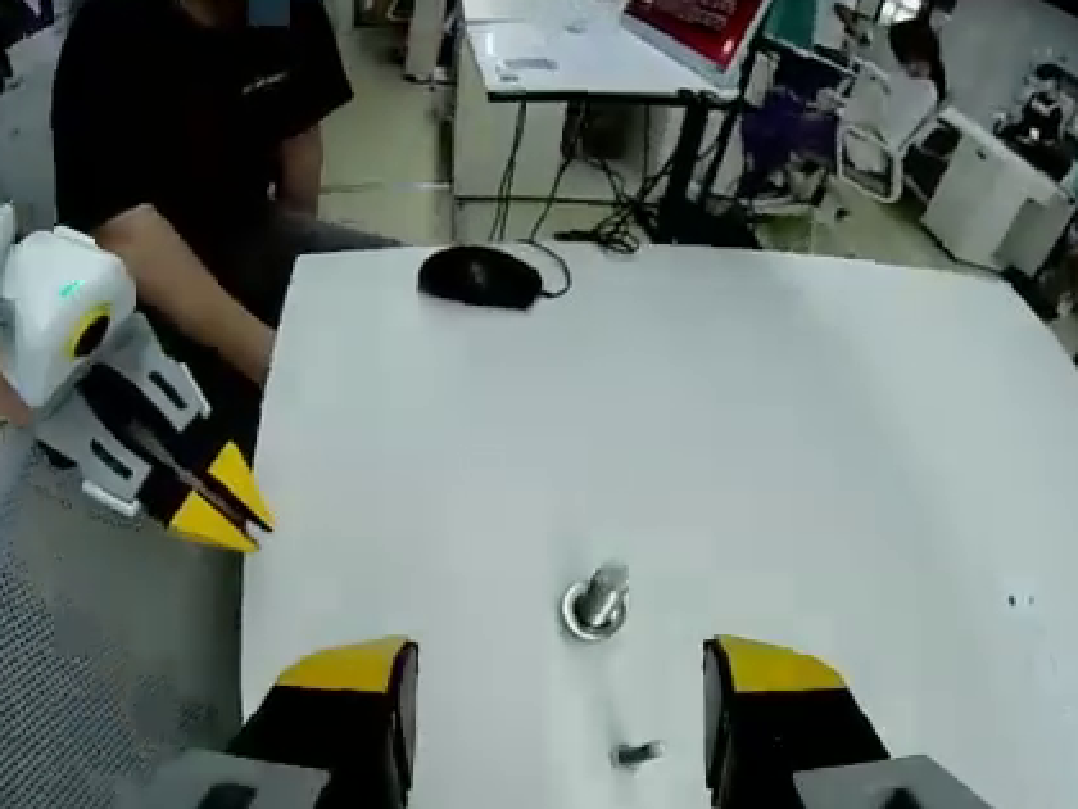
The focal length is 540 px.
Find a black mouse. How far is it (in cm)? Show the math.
Position in the image: (463, 273)
Endpoints: (422, 267), (542, 284)
Apparent size = sqrt((542 - 422)^2 + (284 - 267)^2) = 121 px
Real size ≈ 11.1 cm
Distance = focal length * real size / apparent size = 540 * 11.1 / 121 = 49.5 cm
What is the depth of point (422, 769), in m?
0.24
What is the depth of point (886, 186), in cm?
173.6
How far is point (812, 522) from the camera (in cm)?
36.6
